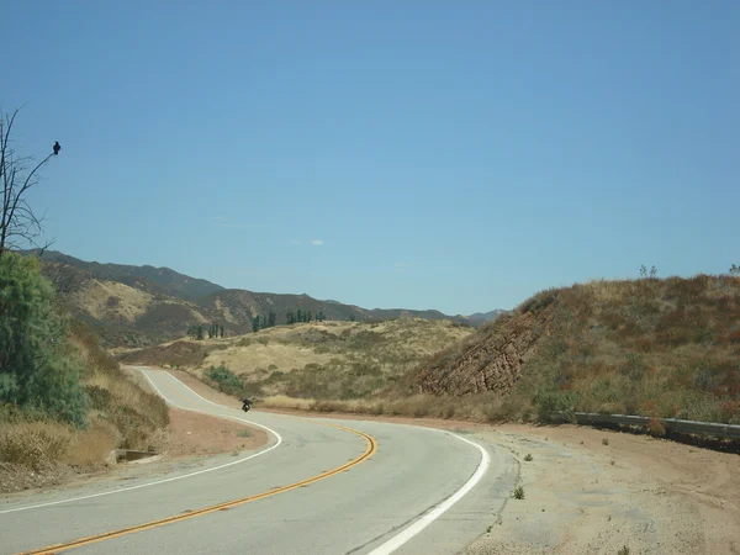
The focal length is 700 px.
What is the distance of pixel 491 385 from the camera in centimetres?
3862

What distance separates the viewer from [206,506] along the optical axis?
11.2 metres

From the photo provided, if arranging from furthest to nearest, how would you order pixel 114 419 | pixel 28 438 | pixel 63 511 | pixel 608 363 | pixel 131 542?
pixel 608 363 > pixel 114 419 > pixel 28 438 > pixel 63 511 > pixel 131 542

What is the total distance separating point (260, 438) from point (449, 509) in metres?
16.7

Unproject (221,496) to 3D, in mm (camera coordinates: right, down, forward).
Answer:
(-2640, 3889, 12352)

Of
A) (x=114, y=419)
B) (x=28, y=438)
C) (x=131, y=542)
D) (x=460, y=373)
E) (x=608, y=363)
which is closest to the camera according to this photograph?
(x=131, y=542)

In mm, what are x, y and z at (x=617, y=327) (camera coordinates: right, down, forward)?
(13236, 2674, 37219)

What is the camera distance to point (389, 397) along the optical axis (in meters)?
46.2

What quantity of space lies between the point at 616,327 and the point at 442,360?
1234cm

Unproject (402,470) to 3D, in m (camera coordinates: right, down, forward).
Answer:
(0.75, 4.46, 16.06)

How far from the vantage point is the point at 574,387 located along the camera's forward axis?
104ft

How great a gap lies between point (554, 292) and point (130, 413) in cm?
2781

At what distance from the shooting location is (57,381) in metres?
18.6

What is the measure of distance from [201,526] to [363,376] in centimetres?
5485

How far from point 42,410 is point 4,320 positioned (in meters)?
2.51

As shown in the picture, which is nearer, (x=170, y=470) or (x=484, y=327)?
(x=170, y=470)

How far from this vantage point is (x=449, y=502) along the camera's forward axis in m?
11.5

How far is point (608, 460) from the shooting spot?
1778 cm

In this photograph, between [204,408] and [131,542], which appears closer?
[131,542]

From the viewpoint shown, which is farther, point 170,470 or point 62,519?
point 170,470

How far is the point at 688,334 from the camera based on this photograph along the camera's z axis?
108 feet

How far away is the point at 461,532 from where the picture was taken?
913 cm

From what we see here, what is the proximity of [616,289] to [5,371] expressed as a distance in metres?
34.1
